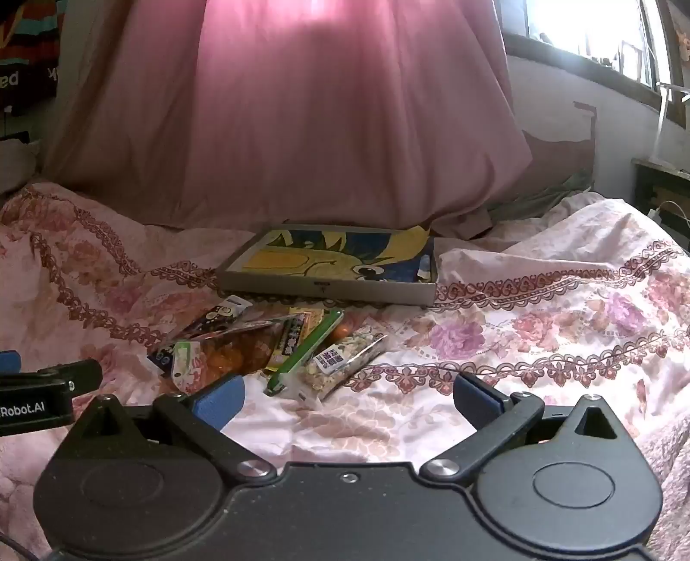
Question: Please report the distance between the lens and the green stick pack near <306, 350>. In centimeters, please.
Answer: Approximately 37.7 cm.

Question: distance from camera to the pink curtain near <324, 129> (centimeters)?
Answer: Approximately 74.4 cm.

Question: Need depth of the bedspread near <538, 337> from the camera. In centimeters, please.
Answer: Approximately 40.5 cm.

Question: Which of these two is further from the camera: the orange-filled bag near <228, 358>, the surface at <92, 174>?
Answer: The surface at <92, 174>.

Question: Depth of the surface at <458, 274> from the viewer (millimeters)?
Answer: Approximately 517 mm.

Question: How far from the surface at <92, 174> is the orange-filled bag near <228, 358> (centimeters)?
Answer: Approximately 94.1 cm.

